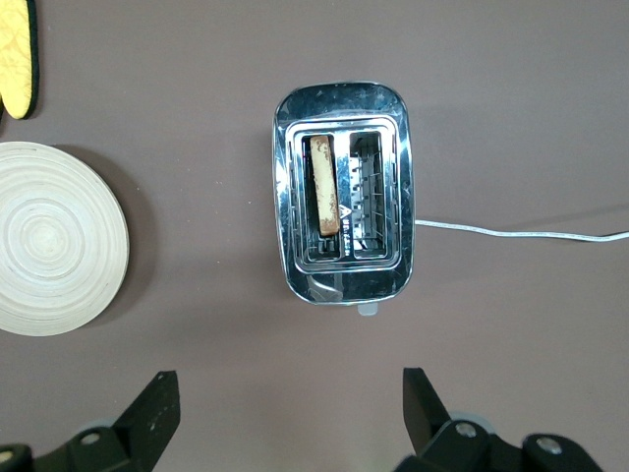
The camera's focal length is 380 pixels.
* **the spot at pixel x=205, y=280 depth beyond the toast located at x=325, y=184 (m):** 0.21
* **the toaster located at x=343, y=270 depth (from camera) (m):** 0.43
* **the spot at pixel x=218, y=393 camera range (m):** 0.64
* **d_depth(the spot at pixel x=314, y=93, the spot at pixel x=422, y=394) (m):** 0.29
